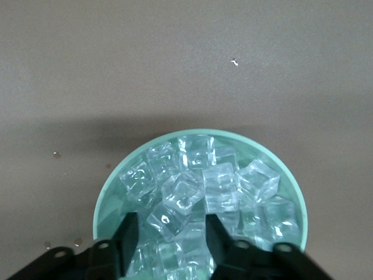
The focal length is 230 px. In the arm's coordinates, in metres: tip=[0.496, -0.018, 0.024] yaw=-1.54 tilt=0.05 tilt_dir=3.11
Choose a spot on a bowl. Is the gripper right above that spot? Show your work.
Bowl: pixel (117, 181)
Going straight down, the gripper lands at: (172, 223)
Offset right in the picture ≈ -0.036 m
Offset up in the picture ≈ 0.035 m
Picture right, in the arm's axes = (cos(yaw), sin(yaw)) = (cos(-1.54), sin(-1.54)) = (0.031, -1.000)
Picture up, in the arm's axes = (-sin(yaw), cos(yaw)) = (1.000, 0.031)
Move = offset right × picture right + offset up × picture up = -0.036 × (0.031, -1.000) + 0.035 × (1.000, 0.031) = (0.034, 0.037) m
Target = tip + move = (0.496, -0.018) + (0.034, 0.037) = (0.530, 0.019) m
Length of the move = √(0.034² + 0.037²) = 0.050 m
Lined up (within 0.02 m)? 0.050 ≥ 0.02, so no
